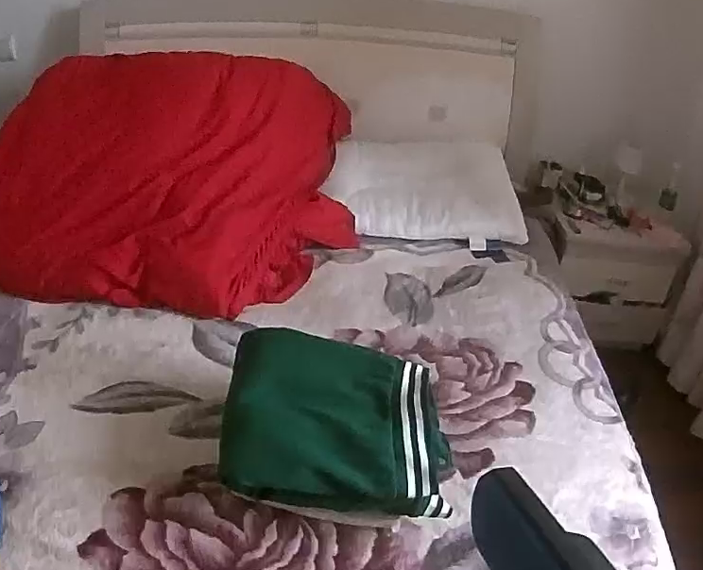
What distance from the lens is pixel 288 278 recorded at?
118.5cm

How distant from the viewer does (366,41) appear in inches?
56.21

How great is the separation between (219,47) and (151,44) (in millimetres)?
190

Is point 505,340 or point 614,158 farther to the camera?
point 614,158

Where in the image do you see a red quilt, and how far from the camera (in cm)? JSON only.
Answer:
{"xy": [162, 191], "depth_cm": 112.9}

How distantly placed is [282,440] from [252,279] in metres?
0.45

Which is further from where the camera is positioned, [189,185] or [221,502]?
[189,185]

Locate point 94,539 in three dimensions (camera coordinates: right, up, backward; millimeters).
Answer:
(-329, -343, -663)

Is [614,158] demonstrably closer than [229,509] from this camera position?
No

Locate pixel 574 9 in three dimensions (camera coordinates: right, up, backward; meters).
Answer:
(0.667, 0.763, -1.430)

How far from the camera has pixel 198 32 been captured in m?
1.40

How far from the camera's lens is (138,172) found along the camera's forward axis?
3.714 feet

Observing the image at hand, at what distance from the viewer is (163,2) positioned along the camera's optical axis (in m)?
1.37

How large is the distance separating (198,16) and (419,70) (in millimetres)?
603

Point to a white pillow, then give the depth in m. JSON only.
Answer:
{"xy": [432, 191], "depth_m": 1.431}

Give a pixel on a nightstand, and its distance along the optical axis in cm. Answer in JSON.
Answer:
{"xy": [621, 276], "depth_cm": 158.8}

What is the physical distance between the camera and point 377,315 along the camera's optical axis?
112.6cm

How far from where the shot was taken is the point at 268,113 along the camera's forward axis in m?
1.26

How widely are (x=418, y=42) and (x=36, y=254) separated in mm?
1081

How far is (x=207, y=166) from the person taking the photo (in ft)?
3.82
